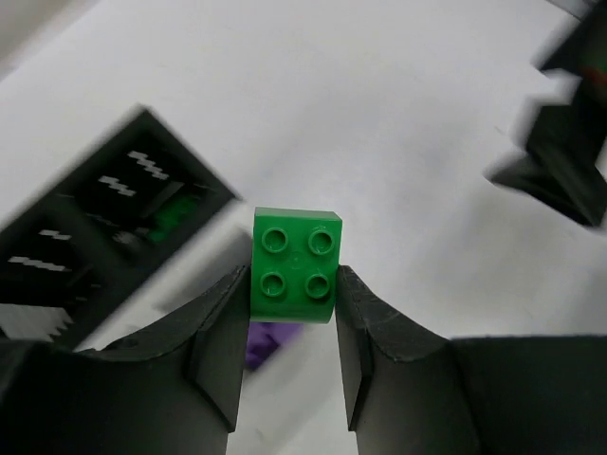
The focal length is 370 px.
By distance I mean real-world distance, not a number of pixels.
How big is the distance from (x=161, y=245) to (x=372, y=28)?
35.4 cm

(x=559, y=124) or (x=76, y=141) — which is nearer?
(x=559, y=124)

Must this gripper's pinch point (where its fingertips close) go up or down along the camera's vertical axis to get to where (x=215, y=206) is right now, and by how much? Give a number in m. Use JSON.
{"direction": "up", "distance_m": 0.034}

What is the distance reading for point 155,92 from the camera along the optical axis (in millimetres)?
431

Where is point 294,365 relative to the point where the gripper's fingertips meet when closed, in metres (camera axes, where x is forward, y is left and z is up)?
(0.192, 0.005, -0.106)

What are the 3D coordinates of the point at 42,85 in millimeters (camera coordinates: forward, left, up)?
(446, 321, 179)

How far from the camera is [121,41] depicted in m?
0.46

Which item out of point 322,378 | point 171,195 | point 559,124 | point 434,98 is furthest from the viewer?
point 434,98

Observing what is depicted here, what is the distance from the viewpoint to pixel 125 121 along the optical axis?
271 mm

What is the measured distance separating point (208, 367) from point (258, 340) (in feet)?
0.63

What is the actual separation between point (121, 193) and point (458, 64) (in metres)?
0.37

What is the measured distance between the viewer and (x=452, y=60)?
0.41 metres

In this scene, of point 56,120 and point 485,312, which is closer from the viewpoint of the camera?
point 485,312

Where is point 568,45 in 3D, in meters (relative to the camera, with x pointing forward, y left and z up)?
(0.239, -0.171, 0.122)

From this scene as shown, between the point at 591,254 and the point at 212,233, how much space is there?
1.137 ft

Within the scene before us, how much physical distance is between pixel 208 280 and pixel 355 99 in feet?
0.86

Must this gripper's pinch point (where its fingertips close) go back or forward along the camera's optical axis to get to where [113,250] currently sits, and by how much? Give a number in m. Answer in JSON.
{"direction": "forward", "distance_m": 0.098}

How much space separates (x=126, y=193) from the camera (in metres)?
0.31

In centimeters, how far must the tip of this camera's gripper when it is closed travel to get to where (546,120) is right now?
12.3

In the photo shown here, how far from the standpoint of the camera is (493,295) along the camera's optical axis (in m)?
0.34

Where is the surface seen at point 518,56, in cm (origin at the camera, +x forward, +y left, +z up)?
(40.7, -23.5, 19.6)

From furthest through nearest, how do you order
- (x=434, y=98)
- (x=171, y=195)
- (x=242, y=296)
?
(x=434, y=98) → (x=171, y=195) → (x=242, y=296)

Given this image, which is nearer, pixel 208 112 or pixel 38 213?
pixel 38 213

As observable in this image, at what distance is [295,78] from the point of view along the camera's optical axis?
0.42 meters

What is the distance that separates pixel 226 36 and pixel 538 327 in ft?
1.51

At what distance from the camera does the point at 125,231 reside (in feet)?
1.09

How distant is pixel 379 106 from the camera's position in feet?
1.32
